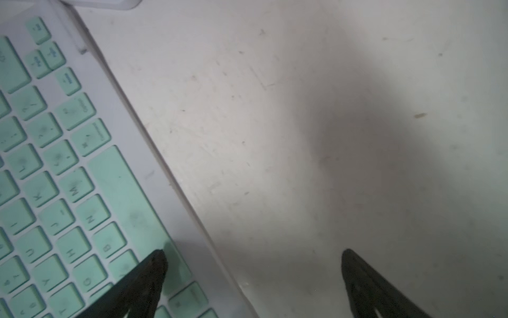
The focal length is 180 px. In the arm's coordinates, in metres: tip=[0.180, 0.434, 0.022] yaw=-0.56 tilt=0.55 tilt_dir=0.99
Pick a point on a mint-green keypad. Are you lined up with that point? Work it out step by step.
Mint-green keypad: at (57, 217)
Going straight down, the gripper lands at: (253, 250)
Gap right in the image ~ -0.110 m
Gap up in the image ~ 0.018 m
Image right, in the arm's axes = (cos(yaw), sin(yaw)) = (cos(-0.56), sin(-0.56)) = (0.847, -0.531)
Image up, in the arm's axes = (-sin(yaw), cos(yaw)) = (0.531, 0.847)
Move = gap right * image right + gap up * image up = -0.110 * (0.847, -0.531) + 0.018 * (0.531, 0.847) = (-0.084, 0.074) m
Goal = tip + move = (0.180, 0.434) + (-0.084, 0.074) = (0.096, 0.508) m
Distance to move = sqrt((-0.084)**2 + 0.074**2) = 0.112 m
Lined up (within 0.02 m)? 0.112 >= 0.02, so no
